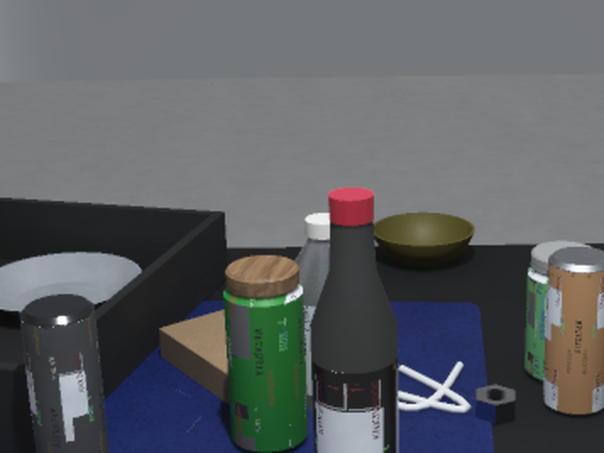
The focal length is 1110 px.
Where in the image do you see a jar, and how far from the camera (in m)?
(266, 354), 0.835 m

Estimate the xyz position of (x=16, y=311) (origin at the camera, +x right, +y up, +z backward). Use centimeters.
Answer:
(-27.6, -8.3, -109.7)

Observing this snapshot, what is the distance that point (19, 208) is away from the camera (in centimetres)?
127.8

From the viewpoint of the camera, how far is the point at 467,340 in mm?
1054

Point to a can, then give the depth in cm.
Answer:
[577,330], 88.0 cm

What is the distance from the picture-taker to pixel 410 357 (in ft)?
3.359

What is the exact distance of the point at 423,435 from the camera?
2.912 ft

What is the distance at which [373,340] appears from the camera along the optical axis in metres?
0.735

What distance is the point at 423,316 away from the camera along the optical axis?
3.645 feet

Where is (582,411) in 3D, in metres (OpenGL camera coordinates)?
(0.231, -0.152, -0.902)

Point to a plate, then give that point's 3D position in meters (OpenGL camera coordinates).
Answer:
[56, 278], at (-0.265, -0.056, -1.224)

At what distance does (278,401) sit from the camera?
0.850 meters

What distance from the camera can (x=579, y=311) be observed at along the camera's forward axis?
87.5 cm
